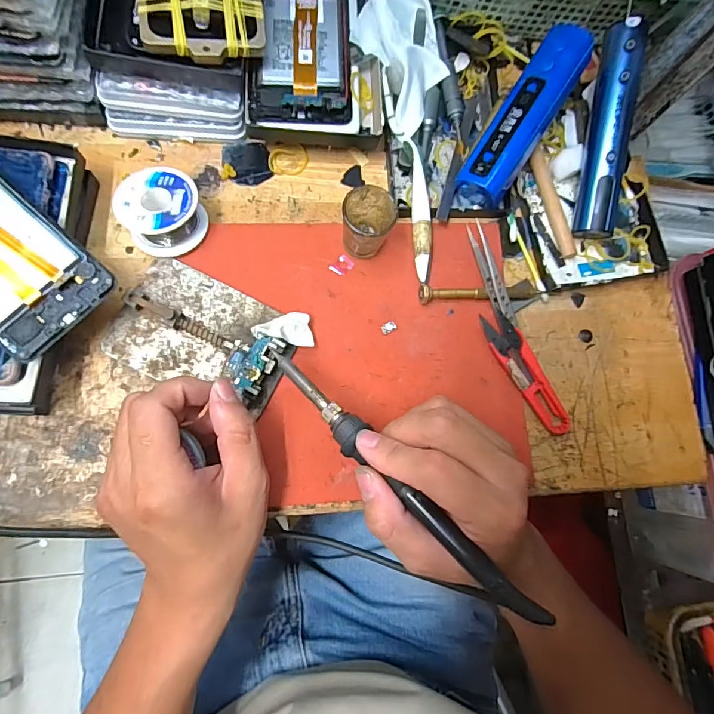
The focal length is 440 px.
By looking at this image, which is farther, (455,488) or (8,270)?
(8,270)

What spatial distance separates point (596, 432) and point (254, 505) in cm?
25.4

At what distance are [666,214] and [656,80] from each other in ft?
0.629

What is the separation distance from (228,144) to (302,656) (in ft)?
1.407

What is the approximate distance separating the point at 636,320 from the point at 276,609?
417 mm

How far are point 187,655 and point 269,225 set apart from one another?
28.2 cm

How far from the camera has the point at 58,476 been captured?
0.281m

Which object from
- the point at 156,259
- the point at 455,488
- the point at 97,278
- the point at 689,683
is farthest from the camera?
the point at 689,683

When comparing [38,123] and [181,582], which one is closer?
[181,582]

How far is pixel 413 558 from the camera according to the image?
0.240 metres

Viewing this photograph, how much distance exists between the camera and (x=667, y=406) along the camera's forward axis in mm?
341

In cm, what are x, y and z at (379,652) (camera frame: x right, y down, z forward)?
(2.1, 27.3, 40.5)

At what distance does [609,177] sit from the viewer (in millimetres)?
331

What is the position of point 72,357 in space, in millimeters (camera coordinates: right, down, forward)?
(-192, 0, 297)

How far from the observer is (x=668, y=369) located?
13.67 inches

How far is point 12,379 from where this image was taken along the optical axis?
0.265 m

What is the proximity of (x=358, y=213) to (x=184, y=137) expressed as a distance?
14.8 cm

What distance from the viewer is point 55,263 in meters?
0.267

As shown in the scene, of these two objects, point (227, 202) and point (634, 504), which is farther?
point (634, 504)

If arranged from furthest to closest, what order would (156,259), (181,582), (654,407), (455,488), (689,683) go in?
1. (689,683)
2. (654,407)
3. (156,259)
4. (181,582)
5. (455,488)

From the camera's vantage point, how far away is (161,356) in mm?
297

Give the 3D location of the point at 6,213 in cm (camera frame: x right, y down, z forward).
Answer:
(-21.4, -8.8, 26.8)

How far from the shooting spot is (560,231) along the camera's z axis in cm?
35.3
